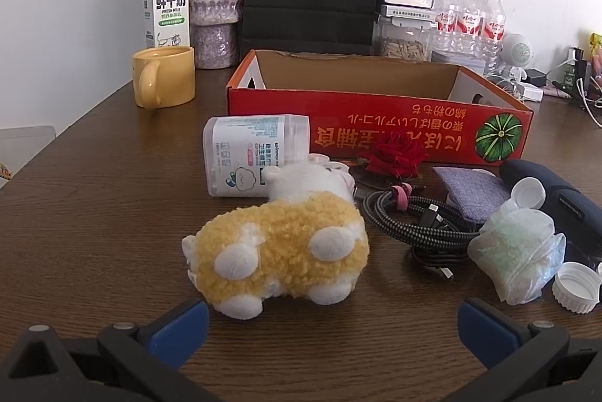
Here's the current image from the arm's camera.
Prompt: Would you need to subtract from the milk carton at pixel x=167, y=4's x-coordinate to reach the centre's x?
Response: No.

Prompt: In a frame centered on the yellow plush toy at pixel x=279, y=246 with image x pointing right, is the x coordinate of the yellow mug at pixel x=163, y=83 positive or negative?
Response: Negative.

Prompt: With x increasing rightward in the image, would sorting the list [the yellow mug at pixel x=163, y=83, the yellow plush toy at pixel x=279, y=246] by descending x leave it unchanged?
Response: No.

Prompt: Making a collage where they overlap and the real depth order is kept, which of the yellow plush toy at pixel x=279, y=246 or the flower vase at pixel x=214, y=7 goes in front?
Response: The yellow plush toy.

